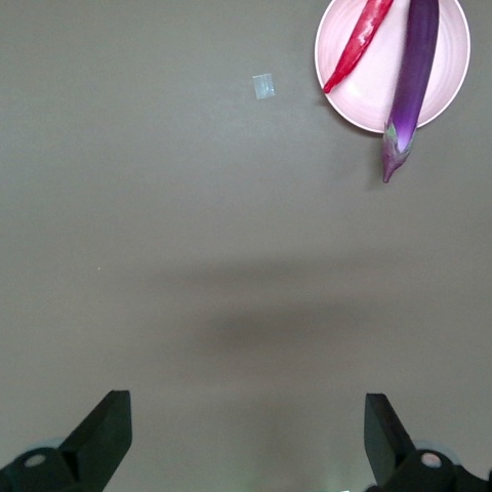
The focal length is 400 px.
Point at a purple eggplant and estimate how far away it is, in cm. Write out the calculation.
Pixel: (420, 41)
Edges: (395, 88), (425, 94)
Size in pixels = sqrt((425 - 395)**2 + (94 - 88)**2) = 31 px
Physical size ~ 3.6 cm
Distance = focal length * physical size / size in pixels = 400 * 3.6 / 31 = 46.5 cm
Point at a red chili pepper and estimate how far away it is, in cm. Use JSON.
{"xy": [343, 67], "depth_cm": 50.0}
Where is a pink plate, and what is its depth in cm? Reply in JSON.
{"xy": [364, 96], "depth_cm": 52.9}
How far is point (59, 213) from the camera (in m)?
0.562
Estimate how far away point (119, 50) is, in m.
0.522
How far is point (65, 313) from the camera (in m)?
0.590
